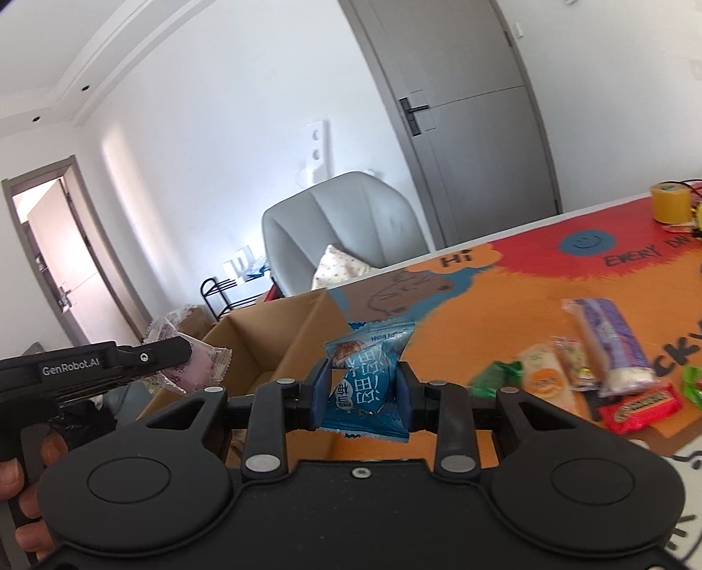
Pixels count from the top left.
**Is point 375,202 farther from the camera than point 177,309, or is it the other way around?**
point 177,309

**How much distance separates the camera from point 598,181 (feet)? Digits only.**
3.8

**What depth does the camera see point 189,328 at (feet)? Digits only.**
7.9

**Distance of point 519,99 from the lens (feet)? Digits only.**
5.0

